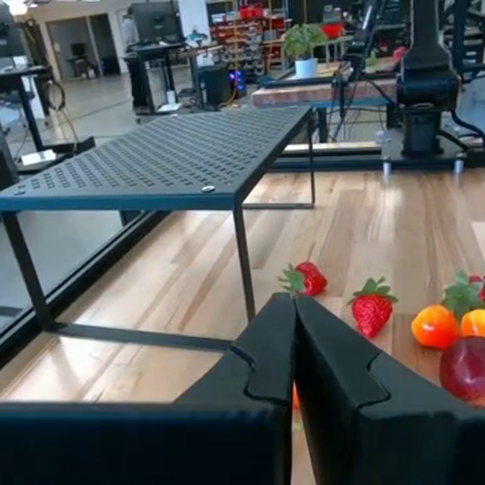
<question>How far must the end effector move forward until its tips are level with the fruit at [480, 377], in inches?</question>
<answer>Around 4.9 inches to go.</answer>
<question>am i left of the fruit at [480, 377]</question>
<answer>Yes.</answer>
